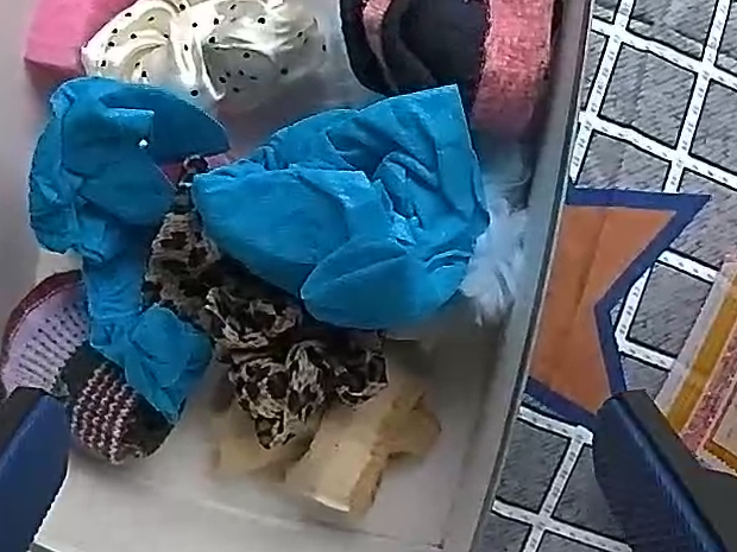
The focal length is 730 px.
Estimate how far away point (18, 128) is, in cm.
27.4
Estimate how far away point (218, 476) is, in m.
0.277
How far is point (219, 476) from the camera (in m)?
0.276
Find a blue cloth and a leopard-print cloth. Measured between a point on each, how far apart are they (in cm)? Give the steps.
Blue cloth: at (357, 211), depth ≈ 19.0 cm
Leopard-print cloth: at (291, 367), depth ≈ 21.5 cm
Offset across the image ≈ 5.1 cm
Depth offset = 21.5 - 19.0 = 2.5 cm
Total distance = √(offset across the image² + depth offset²) = √(5.1² + 2.5²) = 5.7 cm
